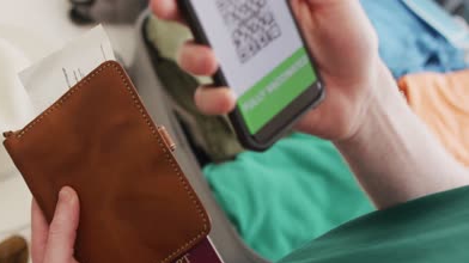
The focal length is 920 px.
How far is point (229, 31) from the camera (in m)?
0.610
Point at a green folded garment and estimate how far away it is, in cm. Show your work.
Position in the image: (287, 194)
Opposite edges: (217, 199), (360, 189)
Size in the image = √((360 − 217)² + (199 − 189)²) = 143 px
True size ≈ 15.7 cm
Depth = focal length × true size ÷ size in the image = 920 × 15.7 ÷ 143 = 101.0 cm
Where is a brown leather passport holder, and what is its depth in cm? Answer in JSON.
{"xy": [111, 181], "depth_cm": 67.4}
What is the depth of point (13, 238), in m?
0.940
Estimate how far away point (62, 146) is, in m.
0.674
